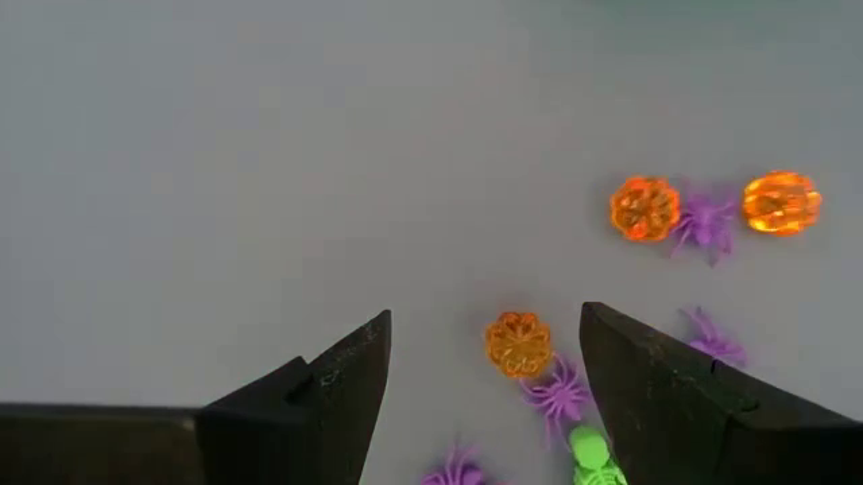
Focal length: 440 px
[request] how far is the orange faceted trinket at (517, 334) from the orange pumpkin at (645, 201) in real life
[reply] 6.5 centimeters.
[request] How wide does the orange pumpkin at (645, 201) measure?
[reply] 2.4 centimeters.
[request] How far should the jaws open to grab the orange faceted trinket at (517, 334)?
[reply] 2.2 centimeters.
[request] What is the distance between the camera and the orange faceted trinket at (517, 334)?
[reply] 14.9 centimeters.
